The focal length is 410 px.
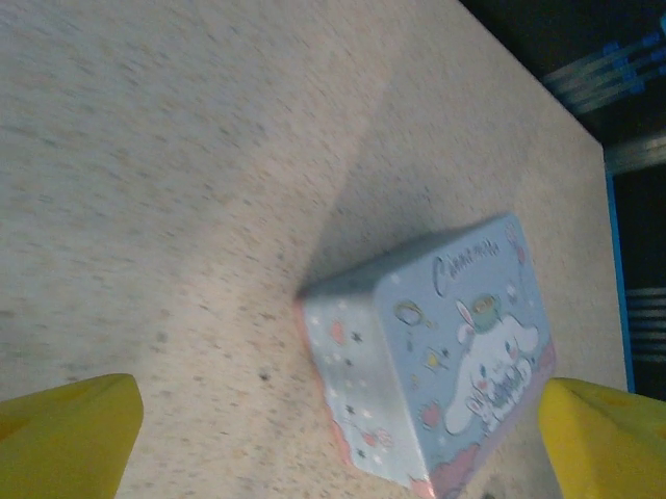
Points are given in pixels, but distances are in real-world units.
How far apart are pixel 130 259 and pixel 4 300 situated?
0.052 m

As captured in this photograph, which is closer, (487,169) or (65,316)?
(65,316)

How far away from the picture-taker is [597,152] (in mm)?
708

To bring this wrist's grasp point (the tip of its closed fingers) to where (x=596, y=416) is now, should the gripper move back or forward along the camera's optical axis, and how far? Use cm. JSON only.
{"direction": "back", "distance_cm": 1.9}

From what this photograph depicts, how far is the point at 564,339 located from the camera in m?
0.505

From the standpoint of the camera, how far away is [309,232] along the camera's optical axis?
275mm

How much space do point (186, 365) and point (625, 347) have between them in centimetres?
73.4

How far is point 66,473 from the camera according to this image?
0.070m

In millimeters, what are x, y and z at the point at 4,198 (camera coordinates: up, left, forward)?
(22, 142, 173)

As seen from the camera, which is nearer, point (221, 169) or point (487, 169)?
point (221, 169)

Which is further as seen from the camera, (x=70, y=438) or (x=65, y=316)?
(x=65, y=316)

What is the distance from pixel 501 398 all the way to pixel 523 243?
119mm

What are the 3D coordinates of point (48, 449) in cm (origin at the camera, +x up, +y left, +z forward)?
(-3.3, 4.7, 6.6)

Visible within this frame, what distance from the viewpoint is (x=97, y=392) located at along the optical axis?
0.080m

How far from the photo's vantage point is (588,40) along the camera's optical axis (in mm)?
521

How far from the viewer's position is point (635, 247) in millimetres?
720

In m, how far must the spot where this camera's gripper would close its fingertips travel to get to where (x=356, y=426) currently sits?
0.165

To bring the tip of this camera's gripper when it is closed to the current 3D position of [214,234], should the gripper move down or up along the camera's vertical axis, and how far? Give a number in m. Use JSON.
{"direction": "up", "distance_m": 0.043}

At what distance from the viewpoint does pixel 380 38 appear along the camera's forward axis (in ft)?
1.176

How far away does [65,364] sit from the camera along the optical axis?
17.7 cm

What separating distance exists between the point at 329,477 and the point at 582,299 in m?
0.472

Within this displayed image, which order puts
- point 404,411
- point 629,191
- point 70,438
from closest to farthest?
1. point 70,438
2. point 404,411
3. point 629,191

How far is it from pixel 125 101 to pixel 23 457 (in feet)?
0.643

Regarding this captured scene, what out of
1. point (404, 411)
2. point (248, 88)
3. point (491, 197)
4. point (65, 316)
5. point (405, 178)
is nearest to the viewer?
point (65, 316)

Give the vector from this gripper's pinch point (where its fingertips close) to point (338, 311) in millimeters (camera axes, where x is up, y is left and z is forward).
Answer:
(0, -2, 130)

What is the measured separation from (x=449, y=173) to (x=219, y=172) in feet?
0.787

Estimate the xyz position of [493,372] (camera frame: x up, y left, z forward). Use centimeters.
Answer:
(-7.9, -10.2, 25.6)
